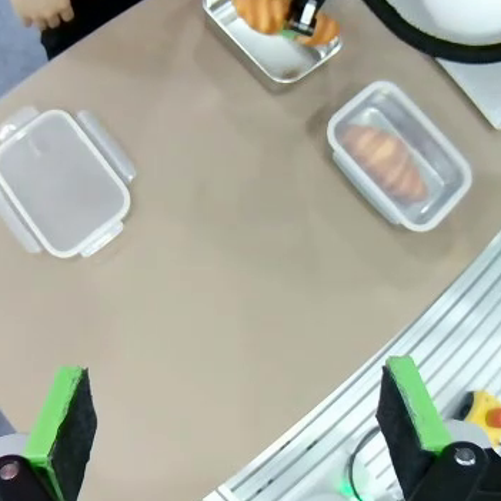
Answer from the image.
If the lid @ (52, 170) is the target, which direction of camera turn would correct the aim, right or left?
left
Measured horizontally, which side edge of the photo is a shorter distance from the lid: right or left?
left
